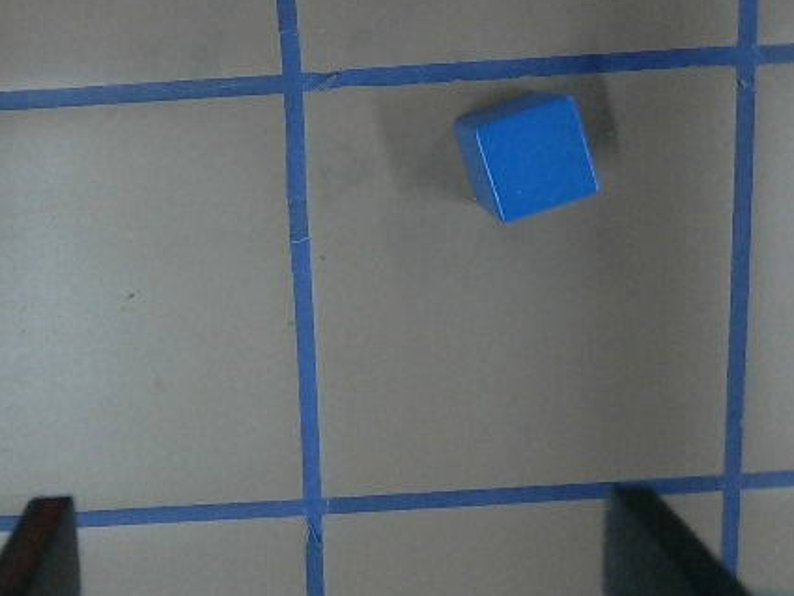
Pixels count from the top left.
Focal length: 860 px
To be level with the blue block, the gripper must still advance twenty-six centimetres.
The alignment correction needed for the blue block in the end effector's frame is eleven centimetres to the right and six centimetres up.
